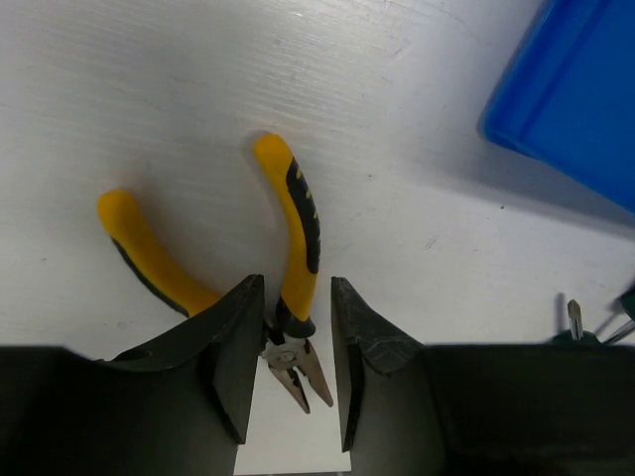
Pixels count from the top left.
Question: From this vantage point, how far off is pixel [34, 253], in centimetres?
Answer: Estimated at 14.6 cm.

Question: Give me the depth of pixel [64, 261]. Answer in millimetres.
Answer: It's 150 mm away.

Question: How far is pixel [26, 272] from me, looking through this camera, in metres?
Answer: It's 0.150 m away.

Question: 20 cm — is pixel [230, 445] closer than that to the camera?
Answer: Yes

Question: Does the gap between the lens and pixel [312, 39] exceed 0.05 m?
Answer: Yes

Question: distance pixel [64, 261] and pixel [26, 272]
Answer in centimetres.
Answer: The distance is about 1.6 cm.

